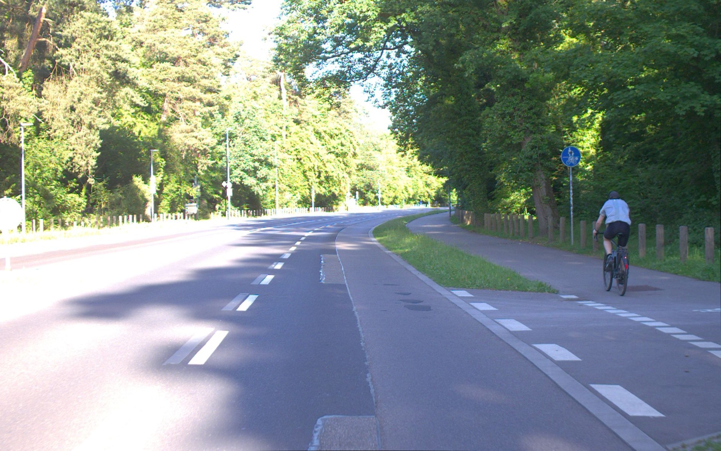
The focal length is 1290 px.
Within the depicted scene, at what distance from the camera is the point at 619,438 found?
844cm

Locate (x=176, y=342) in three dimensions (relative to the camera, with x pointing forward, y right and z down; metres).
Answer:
(13.89, -1.96, 1.30)

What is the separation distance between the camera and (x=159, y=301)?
19476mm

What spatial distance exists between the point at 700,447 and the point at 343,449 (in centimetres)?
228

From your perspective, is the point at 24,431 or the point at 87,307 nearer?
the point at 24,431

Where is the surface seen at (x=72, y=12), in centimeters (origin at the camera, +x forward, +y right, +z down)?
(6291, -1398, -1011)

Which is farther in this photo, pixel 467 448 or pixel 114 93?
pixel 114 93

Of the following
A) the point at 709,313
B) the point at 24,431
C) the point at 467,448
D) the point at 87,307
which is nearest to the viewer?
the point at 467,448

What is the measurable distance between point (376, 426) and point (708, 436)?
2.22m

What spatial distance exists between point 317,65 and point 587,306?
44033 millimetres

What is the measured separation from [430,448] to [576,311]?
34.6ft

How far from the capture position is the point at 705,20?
30377 millimetres

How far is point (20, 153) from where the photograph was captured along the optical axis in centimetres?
6451

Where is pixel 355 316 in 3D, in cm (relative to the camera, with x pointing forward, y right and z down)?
(1730, -3, 128)

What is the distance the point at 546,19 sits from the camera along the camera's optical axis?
40.8 m

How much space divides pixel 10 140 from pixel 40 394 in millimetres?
57008

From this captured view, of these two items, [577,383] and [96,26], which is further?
[96,26]

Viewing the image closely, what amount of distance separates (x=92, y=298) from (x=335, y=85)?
144ft

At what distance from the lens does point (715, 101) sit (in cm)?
2896

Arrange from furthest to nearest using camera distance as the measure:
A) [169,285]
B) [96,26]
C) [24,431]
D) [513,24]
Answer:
[96,26] > [513,24] > [169,285] > [24,431]

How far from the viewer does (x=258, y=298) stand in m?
20.4

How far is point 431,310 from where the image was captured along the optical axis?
60.4 feet

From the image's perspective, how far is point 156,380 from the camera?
35.8 ft
